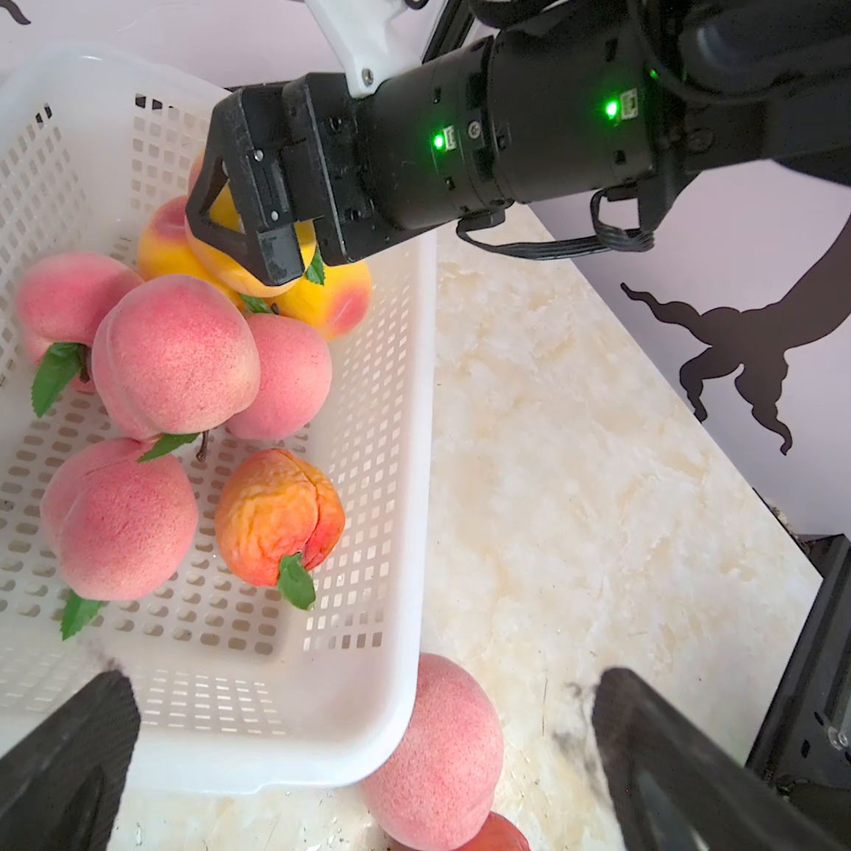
Let's figure out how wide the wrinkled orange-red peach @ (277,510) is. Give it in inches.
Answer: 2.7 inches
Quick one: depth of the wrinkled orange-red peach @ (277,510)? Give it in inches.
Answer: 10.2 inches
